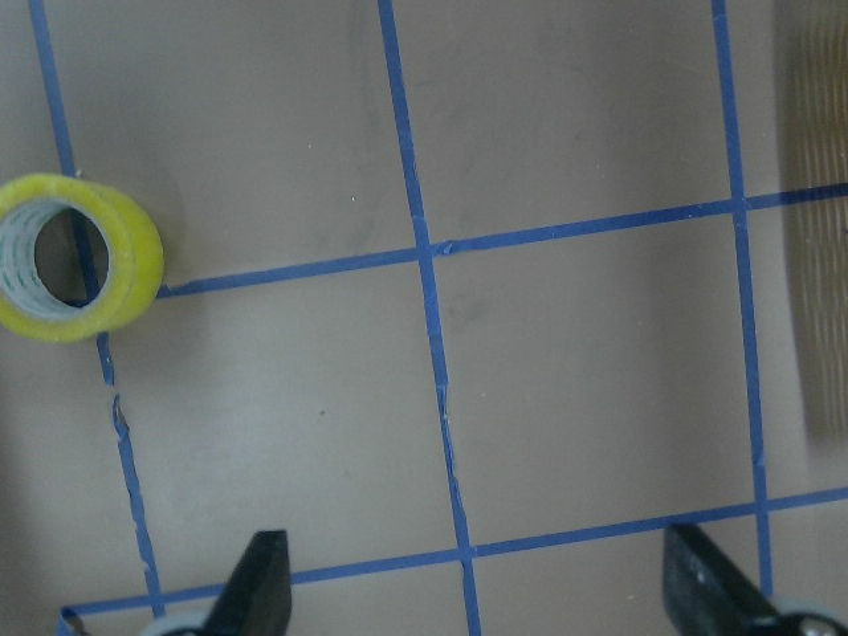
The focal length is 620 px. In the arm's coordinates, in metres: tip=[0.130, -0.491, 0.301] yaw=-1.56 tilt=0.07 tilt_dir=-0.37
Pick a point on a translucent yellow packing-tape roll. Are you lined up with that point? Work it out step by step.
Translucent yellow packing-tape roll: at (33, 199)
Going straight down, the gripper lands at: (434, 374)
Error right in the image ≈ -0.258 m
Error up in the image ≈ 0.130 m
Image right, in the arm's axes = (cos(yaw), sin(yaw)) = (cos(-1.56), sin(-1.56)) = (0.011, -1.000)
Image up, in the arm's axes = (-sin(yaw), cos(yaw)) = (1.000, 0.011)
Move = error right × image right + error up × image up = -0.258 × (0.011, -1.000) + 0.130 × (1.000, 0.011) = (0.127, 0.259) m
Target = tip + move = (0.130, -0.491) + (0.127, 0.259) = (0.257, -0.232) m
Length of the move = √(0.127² + 0.259²) = 0.288 m
Lined up (within 0.02 m)? 0.288 ≥ 0.02, so no
